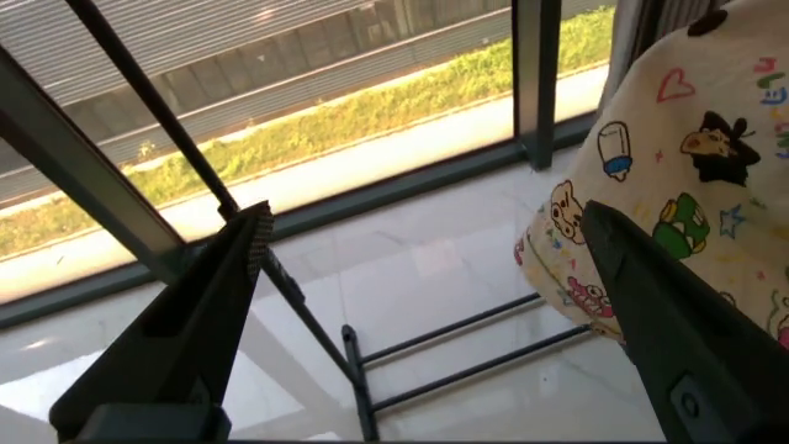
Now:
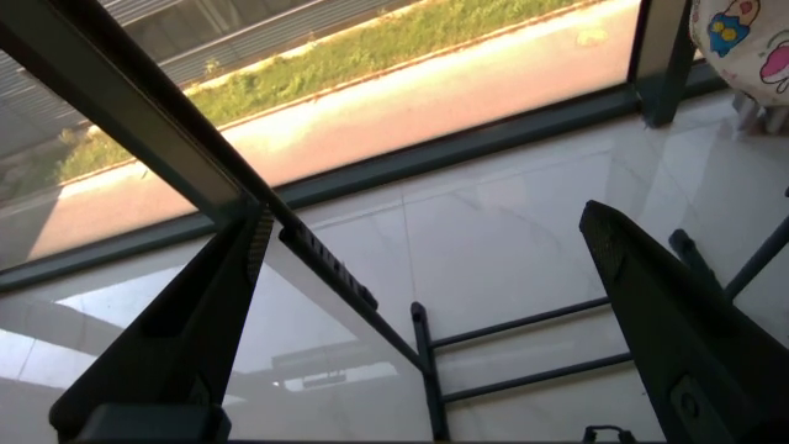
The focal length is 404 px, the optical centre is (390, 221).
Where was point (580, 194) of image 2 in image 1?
[486, 224]
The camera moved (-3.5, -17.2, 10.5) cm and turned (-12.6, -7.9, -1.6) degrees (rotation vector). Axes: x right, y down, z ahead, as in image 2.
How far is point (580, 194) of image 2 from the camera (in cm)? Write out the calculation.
Same point in image 1: (486, 224)
Lens distortion: small
With the camera's turn undone = (486, 224) rotated by (12.6, 7.9, 1.6) degrees = (552, 136)
Parallax in y = 136 - 194 = -58 px
Pixels from centre = 136 - 221 = -85 px
Depth = (focal length · move down - pixels from centre · move ahead) / parallax = (404 · (-17.2) - (-85) · 10.5) / (-58) = (-6948.8 - (-892.5)) / (-58) = -6056.3 / (-58) = 104.4 cm
